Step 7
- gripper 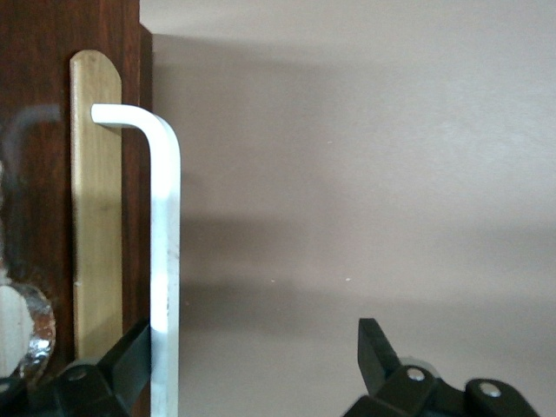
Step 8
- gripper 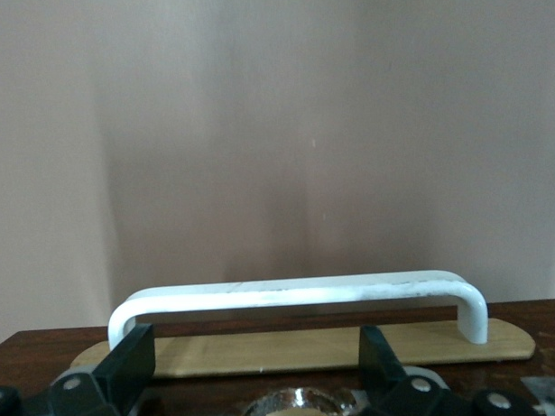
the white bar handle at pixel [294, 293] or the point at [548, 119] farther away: the point at [548, 119]
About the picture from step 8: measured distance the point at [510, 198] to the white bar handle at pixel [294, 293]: 0.23 meters
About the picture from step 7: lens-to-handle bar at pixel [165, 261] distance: 0.13 meters
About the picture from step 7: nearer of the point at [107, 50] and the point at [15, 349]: the point at [15, 349]
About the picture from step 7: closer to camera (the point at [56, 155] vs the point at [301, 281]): the point at [56, 155]
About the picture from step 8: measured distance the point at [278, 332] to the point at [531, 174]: 0.25 meters
